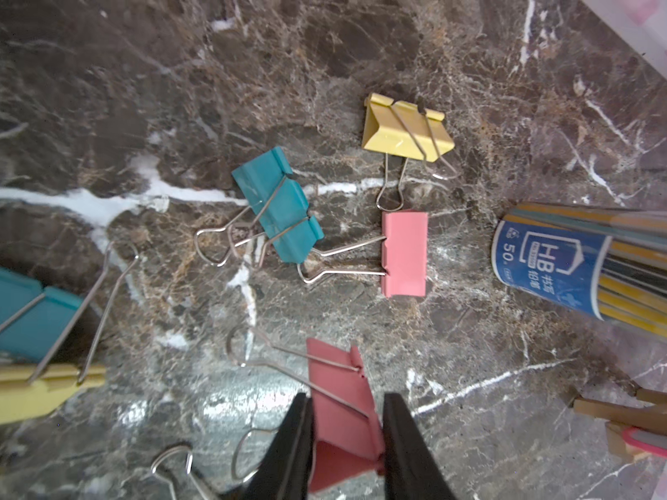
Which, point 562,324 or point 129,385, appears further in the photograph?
point 562,324

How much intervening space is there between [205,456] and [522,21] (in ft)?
1.083

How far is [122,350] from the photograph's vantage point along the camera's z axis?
5.63 inches

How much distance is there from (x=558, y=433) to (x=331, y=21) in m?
0.443

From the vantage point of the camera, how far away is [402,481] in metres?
0.064

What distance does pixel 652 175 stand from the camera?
0.274 meters

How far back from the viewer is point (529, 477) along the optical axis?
12.16 inches

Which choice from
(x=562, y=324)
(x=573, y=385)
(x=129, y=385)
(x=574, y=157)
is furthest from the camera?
(x=573, y=385)

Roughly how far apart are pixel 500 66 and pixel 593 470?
0.509 metres

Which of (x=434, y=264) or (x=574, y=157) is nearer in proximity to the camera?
(x=434, y=264)

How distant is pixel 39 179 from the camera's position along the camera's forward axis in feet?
0.394

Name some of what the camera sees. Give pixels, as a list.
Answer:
- pink binder clip (336, 376)

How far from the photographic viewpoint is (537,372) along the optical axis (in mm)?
273

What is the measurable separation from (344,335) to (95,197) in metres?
0.145

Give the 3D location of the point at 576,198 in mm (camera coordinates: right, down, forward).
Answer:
(219, -44, 240)

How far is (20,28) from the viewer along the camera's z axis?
0.360ft

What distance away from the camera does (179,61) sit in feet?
0.417

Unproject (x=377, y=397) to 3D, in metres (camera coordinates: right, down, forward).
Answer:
(0.033, 0.102, 0.206)
